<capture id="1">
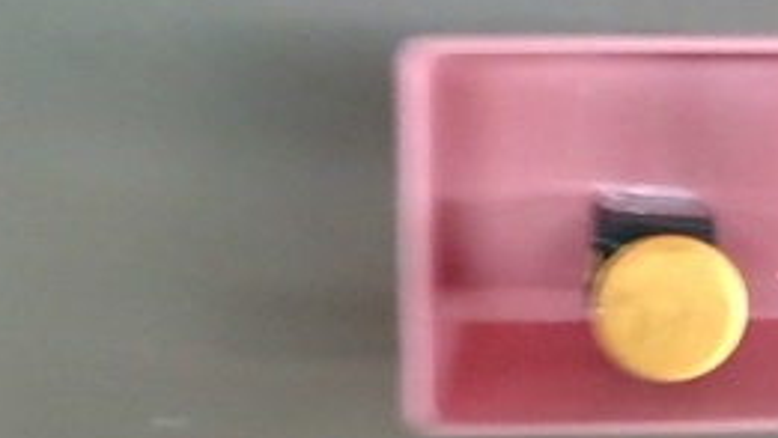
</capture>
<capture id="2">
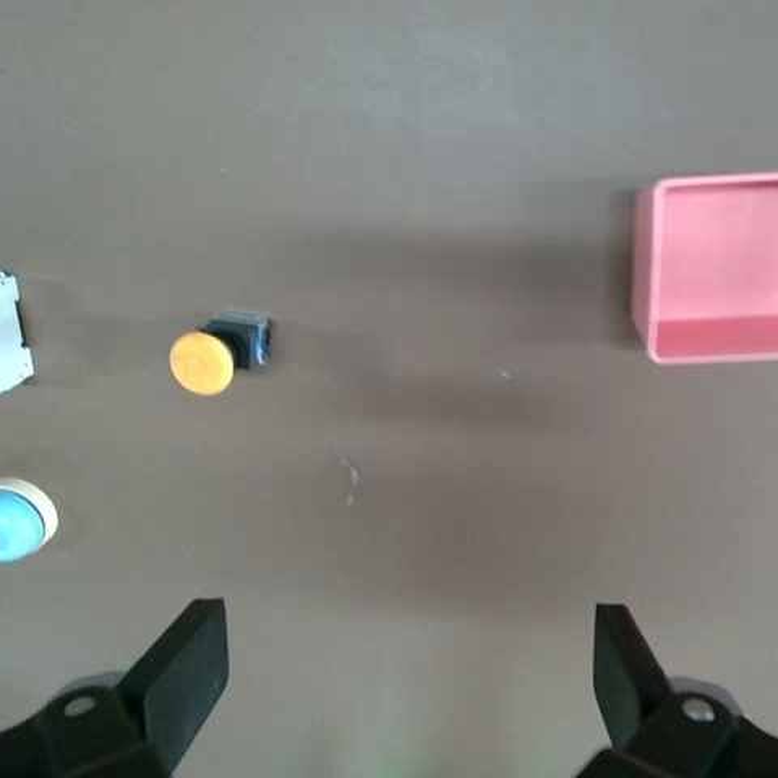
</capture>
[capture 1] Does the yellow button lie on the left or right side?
right
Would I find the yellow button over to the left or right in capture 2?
left
